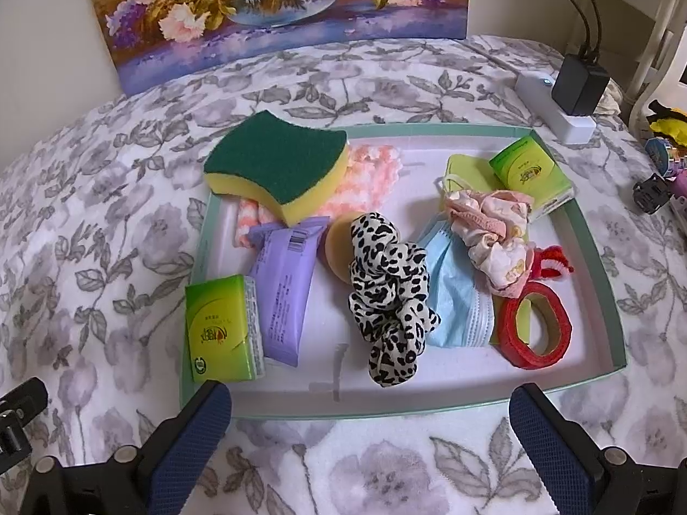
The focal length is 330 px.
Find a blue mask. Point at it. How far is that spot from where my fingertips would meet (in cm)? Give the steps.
Where the fingertips would meet: at (369, 376), depth ≈ 12.9 cm
Blue mask: at (451, 294), depth ≈ 19.8 cm
Forward = object depth - fingertip depth = 19.8 - 12.9 = 6.9 cm
Right of the fingertips ≈ 5.1 cm
Down from the fingertips ≈ -3.1 cm
Straight-line distance = √(forward² + right² + down²) = √(6.9² + 5.1² + (-3.1)²) = 9.1 cm
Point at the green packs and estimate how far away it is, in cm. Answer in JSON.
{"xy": [220, 324], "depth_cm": 18.4}
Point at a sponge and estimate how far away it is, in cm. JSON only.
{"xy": [280, 163], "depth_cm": 21.0}
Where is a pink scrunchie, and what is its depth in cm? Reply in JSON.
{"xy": [492, 228], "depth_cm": 18.5}
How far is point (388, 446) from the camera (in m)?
0.186
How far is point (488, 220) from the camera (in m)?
0.185
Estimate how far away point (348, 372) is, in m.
0.206
